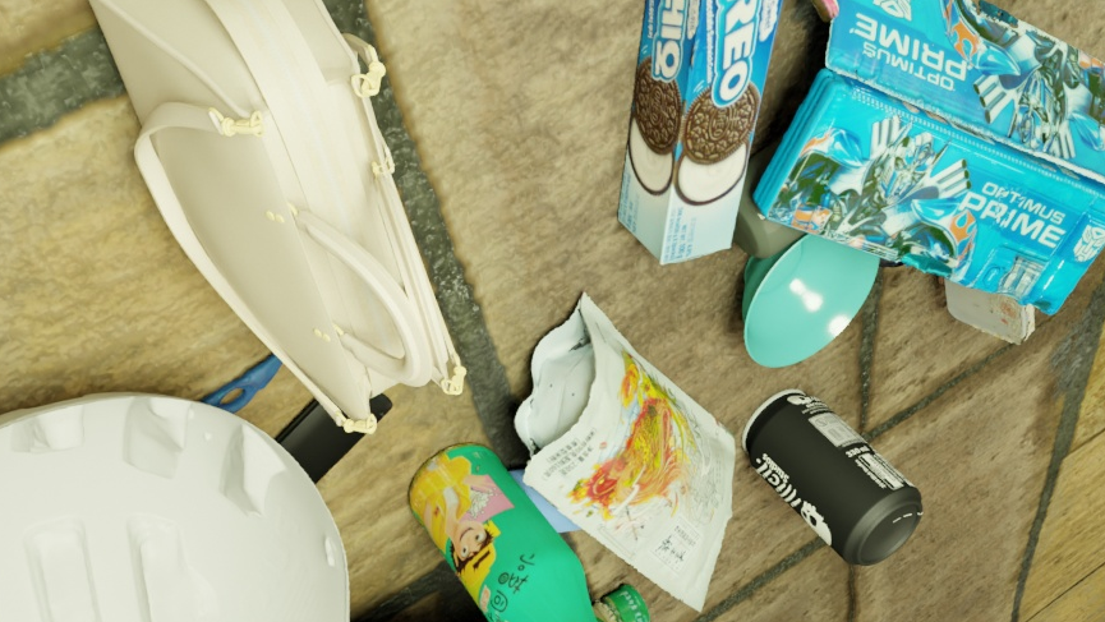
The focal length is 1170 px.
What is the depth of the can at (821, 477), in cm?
95.0
